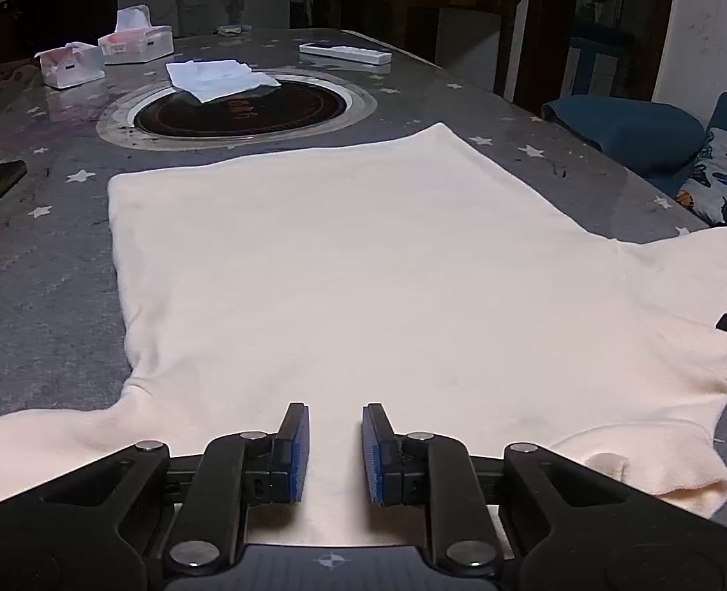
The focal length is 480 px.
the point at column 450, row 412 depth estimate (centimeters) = 17.8
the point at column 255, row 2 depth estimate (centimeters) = 380.2
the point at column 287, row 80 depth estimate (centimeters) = 58.8
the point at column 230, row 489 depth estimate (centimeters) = 7.9
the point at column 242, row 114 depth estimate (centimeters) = 47.0
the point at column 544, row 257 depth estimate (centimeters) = 26.8
